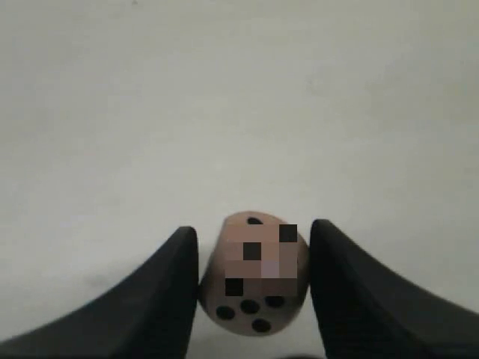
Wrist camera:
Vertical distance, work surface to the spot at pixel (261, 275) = 10.9 cm
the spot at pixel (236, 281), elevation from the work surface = 10.7 cm
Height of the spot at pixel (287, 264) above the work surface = 10.7 cm
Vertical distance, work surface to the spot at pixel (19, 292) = 0.0 cm
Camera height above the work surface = 21.7 cm
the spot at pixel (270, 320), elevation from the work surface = 9.7 cm
